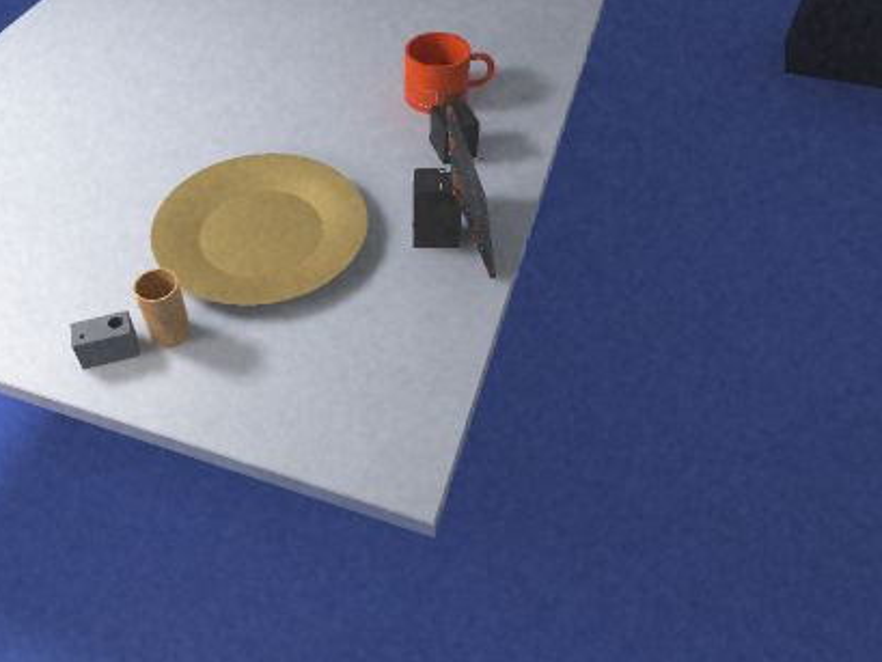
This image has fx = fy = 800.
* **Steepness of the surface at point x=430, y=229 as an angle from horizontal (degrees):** 90
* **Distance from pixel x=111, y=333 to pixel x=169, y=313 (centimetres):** 6.6
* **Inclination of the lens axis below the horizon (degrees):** 52
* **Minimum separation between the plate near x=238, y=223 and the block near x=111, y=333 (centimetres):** 6.7
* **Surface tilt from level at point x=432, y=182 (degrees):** 3
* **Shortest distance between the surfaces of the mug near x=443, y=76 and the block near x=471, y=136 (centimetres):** 5.1
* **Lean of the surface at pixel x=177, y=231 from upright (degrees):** 73
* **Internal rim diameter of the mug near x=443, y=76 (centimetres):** 8.5
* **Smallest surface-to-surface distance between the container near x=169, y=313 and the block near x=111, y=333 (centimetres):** 1.4
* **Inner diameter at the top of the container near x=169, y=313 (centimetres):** 4.2
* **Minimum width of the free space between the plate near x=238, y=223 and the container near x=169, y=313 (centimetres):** 2.2
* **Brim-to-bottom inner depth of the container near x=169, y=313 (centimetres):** 7.6
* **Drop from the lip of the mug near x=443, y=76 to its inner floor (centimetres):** 7.5
